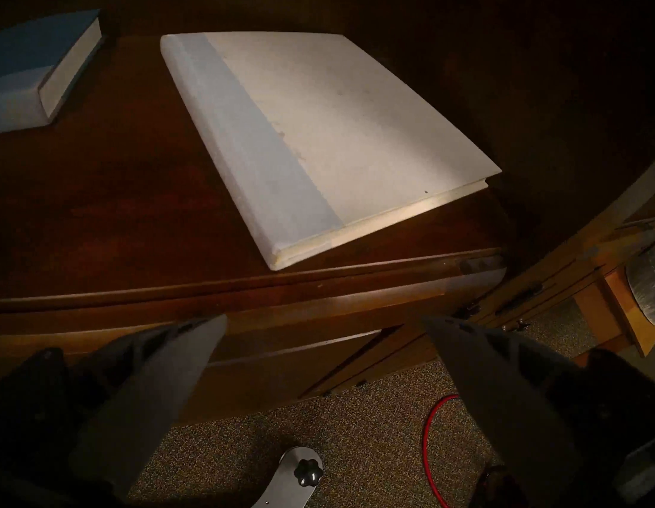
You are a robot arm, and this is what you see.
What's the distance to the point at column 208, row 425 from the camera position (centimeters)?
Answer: 71.1
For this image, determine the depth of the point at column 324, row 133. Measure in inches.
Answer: 7.0
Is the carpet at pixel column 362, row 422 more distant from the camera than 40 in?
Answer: no
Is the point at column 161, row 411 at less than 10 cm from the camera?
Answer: yes
